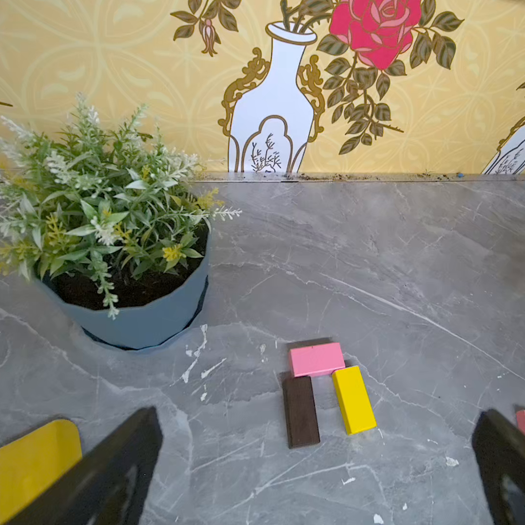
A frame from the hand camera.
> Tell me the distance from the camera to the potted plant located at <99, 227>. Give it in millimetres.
188 millimeters.
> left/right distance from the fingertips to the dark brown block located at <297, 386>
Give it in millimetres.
Left by 14 millimeters.
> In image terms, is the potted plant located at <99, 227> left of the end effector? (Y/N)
Y.
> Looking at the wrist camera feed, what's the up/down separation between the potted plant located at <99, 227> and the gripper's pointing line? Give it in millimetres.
Up by 9 millimeters.
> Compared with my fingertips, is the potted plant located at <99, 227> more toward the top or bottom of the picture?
Top.
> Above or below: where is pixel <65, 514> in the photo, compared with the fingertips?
Below.
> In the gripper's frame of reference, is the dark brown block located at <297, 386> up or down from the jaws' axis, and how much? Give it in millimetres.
Down by 195 millimeters.
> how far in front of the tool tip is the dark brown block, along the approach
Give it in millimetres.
180 millimeters.
